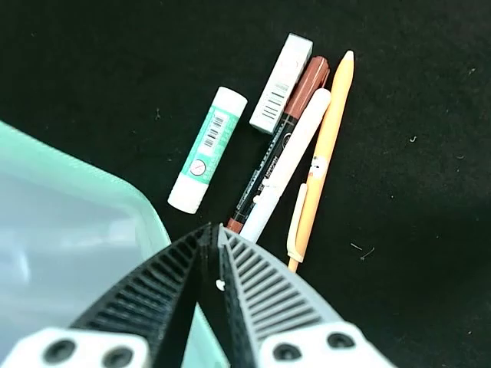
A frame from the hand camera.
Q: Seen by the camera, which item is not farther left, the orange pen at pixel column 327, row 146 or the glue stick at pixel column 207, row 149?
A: the orange pen
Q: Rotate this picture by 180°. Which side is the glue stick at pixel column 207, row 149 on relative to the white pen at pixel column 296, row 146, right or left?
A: right
